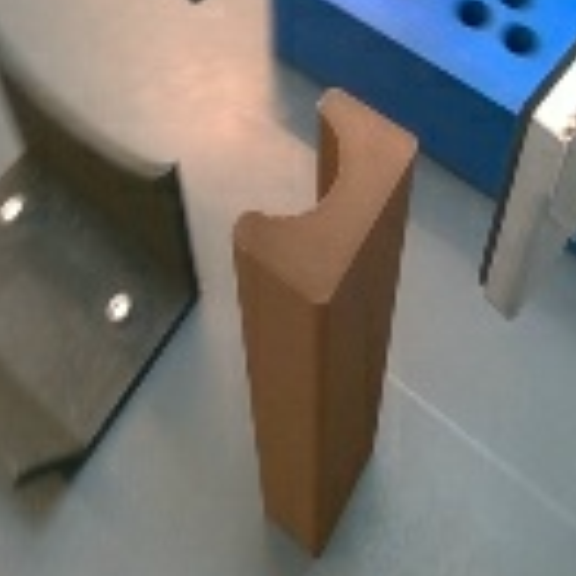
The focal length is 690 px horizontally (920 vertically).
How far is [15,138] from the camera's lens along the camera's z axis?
385mm

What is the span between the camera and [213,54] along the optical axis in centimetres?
40.9

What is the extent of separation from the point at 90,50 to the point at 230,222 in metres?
0.133

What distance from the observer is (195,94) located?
0.395m

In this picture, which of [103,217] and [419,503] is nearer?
[419,503]

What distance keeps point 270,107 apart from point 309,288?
0.788 feet

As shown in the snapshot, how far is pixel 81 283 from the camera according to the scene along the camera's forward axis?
33.6 centimetres

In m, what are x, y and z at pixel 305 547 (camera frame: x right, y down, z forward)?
(0.007, 0.079, 0.286)

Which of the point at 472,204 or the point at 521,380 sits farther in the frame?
the point at 472,204

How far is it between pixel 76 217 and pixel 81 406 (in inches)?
3.12

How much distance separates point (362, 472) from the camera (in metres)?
0.302

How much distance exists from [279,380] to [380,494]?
4.51 inches

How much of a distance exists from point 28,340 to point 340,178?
0.670 feet

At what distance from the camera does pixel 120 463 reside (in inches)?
12.07

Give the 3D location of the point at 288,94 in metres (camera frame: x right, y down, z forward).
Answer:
(0.000, -0.084, 0.394)

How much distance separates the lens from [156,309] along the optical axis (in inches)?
12.99

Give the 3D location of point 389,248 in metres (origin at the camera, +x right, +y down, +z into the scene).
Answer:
(0.029, -0.008, 0.192)

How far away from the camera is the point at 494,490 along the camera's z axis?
0.296 meters

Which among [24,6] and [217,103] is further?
[24,6]

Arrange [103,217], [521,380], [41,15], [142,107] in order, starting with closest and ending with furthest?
[521,380] < [103,217] < [142,107] < [41,15]

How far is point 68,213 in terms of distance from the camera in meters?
0.353

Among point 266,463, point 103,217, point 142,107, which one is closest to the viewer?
point 266,463

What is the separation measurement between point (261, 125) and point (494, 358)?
0.522 feet
